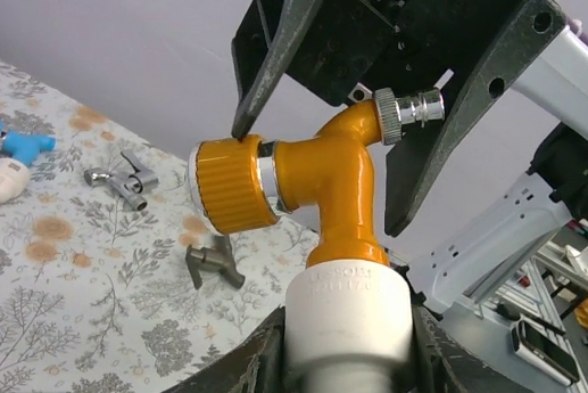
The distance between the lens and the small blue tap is 54 cm.
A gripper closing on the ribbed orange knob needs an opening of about 3 cm.
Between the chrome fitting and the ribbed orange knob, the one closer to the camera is the ribbed orange knob.
